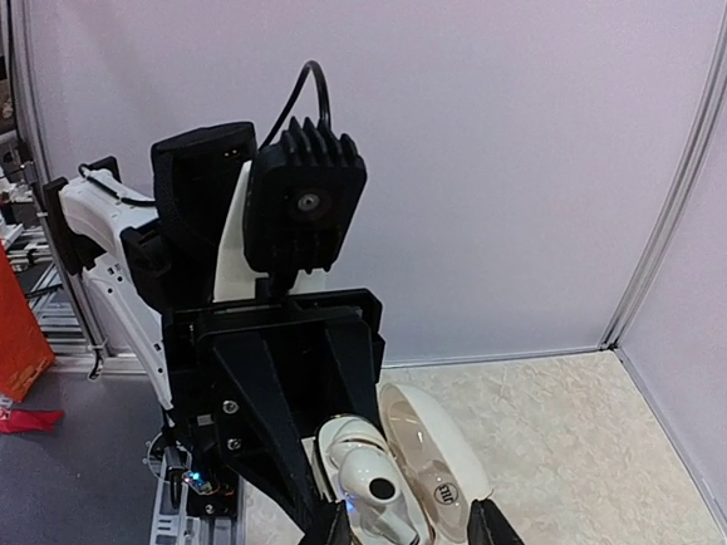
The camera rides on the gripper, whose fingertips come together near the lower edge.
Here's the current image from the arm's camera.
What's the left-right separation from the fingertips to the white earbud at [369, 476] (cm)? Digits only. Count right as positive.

-1.0

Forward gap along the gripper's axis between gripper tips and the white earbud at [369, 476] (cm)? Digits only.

1.2

